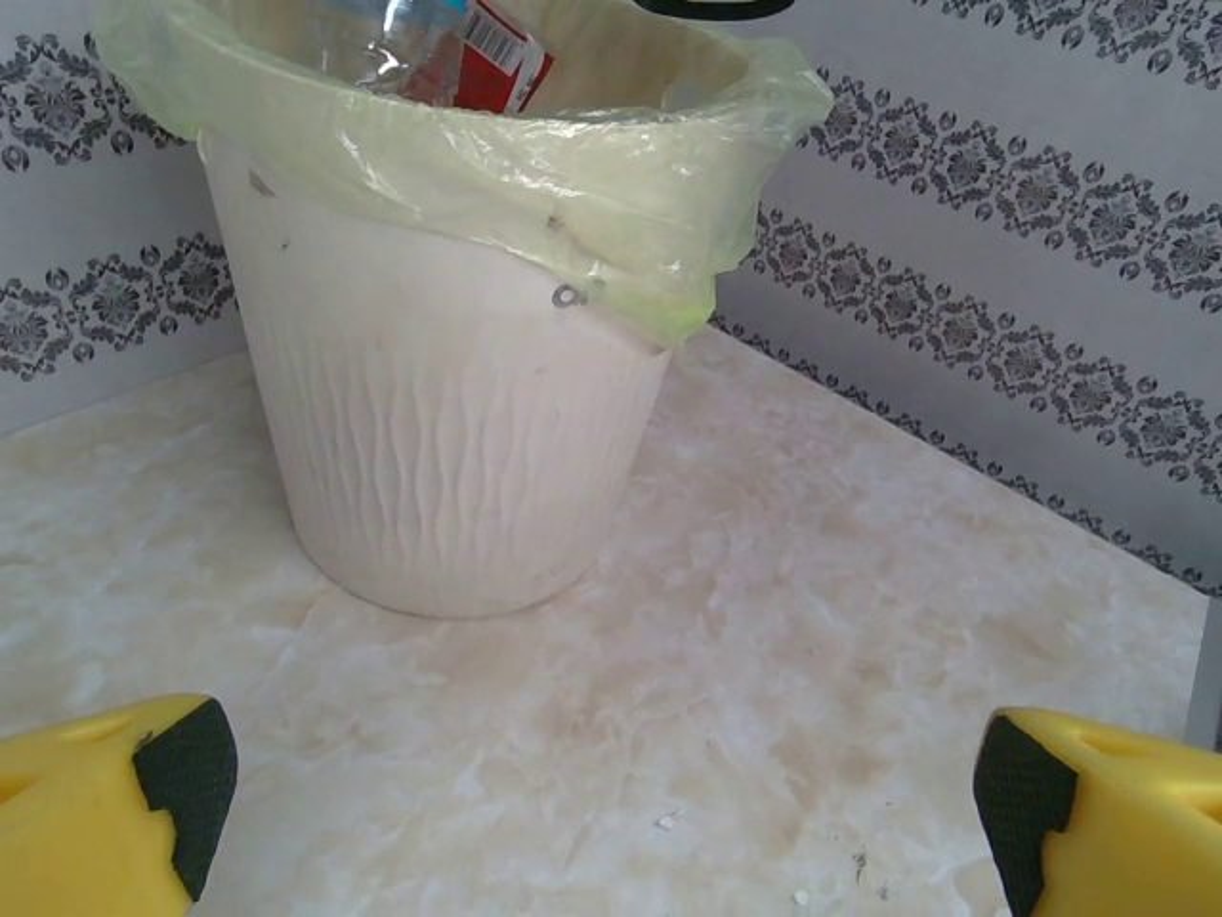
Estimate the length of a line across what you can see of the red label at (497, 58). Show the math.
Actual size ≈ 4.7 cm
Endpoints: (463, 52), (549, 68)
Size in the image = √((549 − 463)² + (68 − 52)²) = 87 px
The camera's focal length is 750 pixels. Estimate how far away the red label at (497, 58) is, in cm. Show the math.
Distance = focal length × actual size / size in the image = 750 × 4.7 / 87 = 40.5 cm
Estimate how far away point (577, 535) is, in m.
0.44
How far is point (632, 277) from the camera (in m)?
0.30
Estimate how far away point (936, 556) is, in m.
0.56
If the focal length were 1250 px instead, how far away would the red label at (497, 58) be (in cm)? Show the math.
Distance = focal length × actual size / size in the image = 1250 × 4.7 / 87 = 67.5 cm
